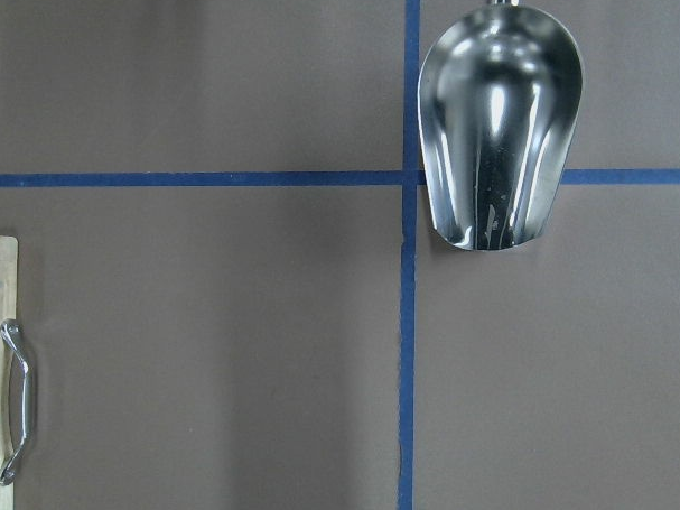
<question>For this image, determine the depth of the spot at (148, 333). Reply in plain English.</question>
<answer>The spot at (148, 333) sits 14.8 inches from the camera.</answer>
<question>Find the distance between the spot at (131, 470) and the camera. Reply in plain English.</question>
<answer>Seen from the camera, the spot at (131, 470) lies at a depth of 14.8 inches.</answer>
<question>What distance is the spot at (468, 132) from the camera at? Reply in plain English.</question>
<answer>Seen from the camera, the spot at (468, 132) lies at a depth of 12.8 inches.</answer>
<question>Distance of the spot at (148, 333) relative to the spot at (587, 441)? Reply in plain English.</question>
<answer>The vector from the spot at (587, 441) to the spot at (148, 333) has a length of 12.3 inches.</answer>
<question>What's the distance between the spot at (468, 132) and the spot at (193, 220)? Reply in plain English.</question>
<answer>The vector from the spot at (468, 132) to the spot at (193, 220) has a length of 7.9 inches.</answer>
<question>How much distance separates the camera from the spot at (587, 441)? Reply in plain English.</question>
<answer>The spot at (587, 441) lies at roughly 13.5 inches from the camera.</answer>
